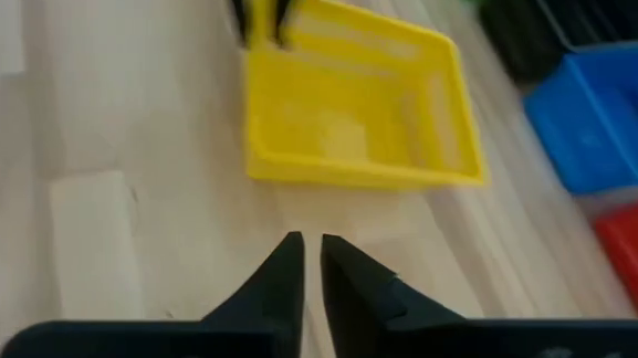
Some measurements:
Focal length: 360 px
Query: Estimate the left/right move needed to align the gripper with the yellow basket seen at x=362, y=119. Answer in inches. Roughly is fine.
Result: Right 2 in
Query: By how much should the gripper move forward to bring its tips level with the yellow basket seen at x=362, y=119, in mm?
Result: 189 mm
